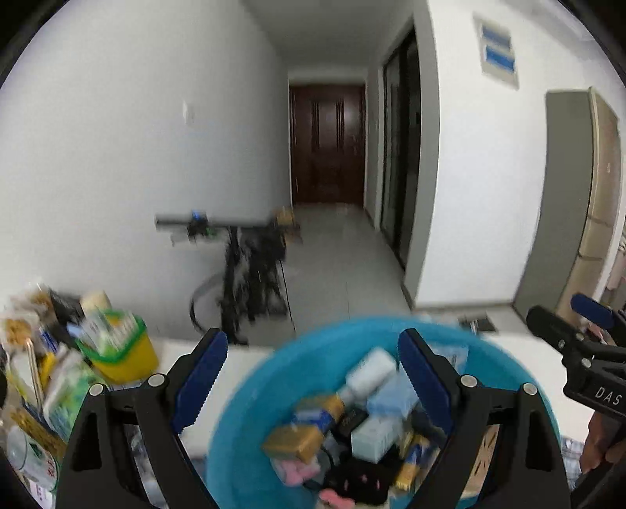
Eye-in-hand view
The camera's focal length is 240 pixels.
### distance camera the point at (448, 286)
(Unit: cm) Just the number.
147.7

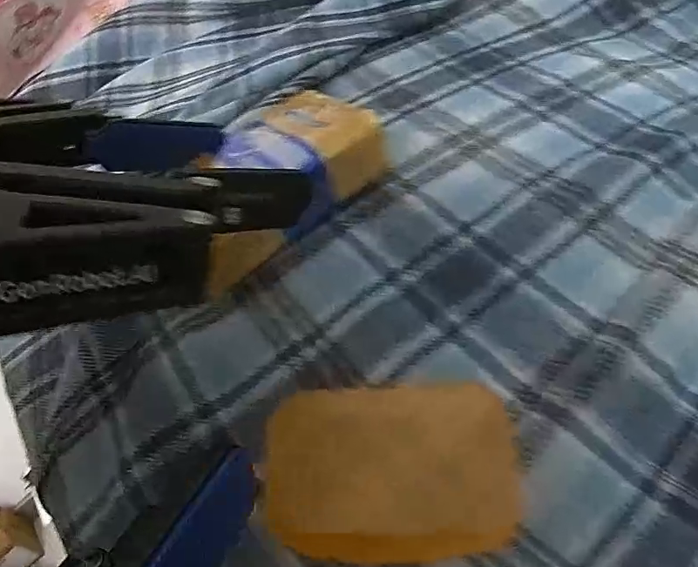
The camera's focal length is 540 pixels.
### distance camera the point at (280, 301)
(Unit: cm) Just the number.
17.8

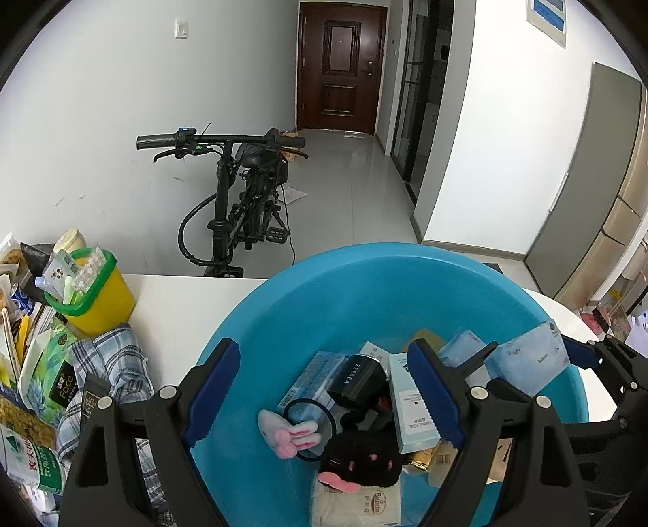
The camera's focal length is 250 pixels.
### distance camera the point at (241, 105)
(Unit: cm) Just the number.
134.1

